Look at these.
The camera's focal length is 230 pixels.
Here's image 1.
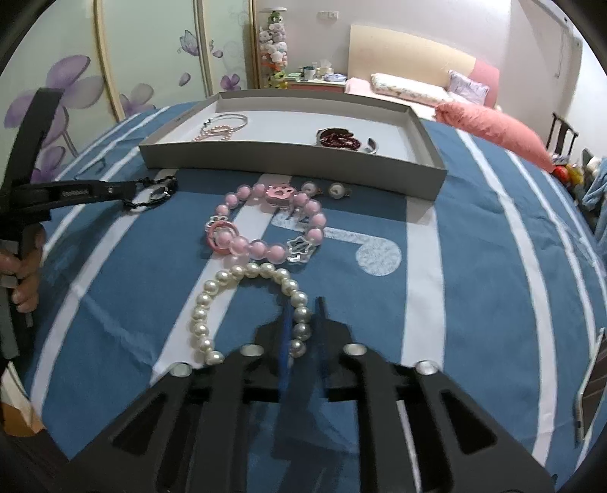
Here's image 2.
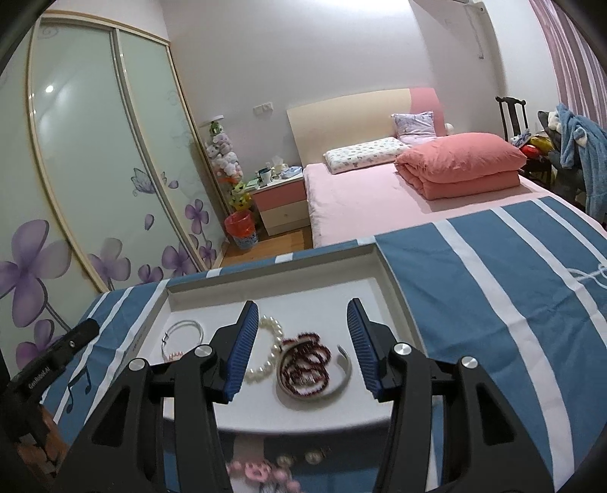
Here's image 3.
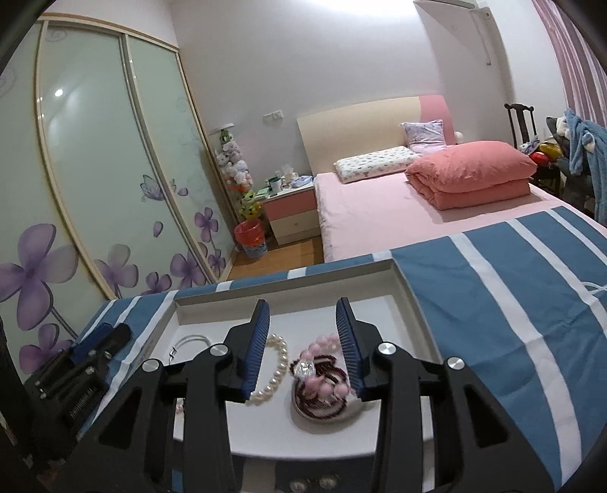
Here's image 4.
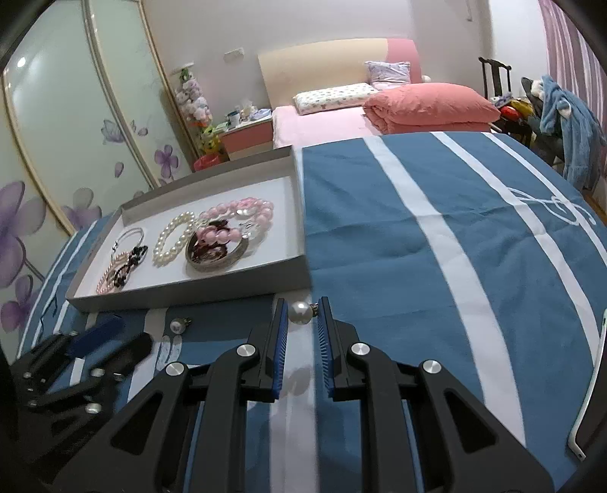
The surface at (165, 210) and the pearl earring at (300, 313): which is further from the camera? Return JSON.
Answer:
{"result": "surface at (165, 210)"}
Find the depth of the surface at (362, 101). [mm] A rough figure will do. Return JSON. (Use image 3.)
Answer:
{"result_mm": 1790}
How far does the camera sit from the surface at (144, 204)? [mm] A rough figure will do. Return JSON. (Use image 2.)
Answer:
{"result_mm": 1187}
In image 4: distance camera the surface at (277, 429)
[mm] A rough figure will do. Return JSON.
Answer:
{"result_mm": 106}
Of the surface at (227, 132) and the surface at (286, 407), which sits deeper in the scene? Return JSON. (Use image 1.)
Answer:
{"result": "surface at (227, 132)"}
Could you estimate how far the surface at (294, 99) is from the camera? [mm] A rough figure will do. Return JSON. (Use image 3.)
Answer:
{"result_mm": 1818}
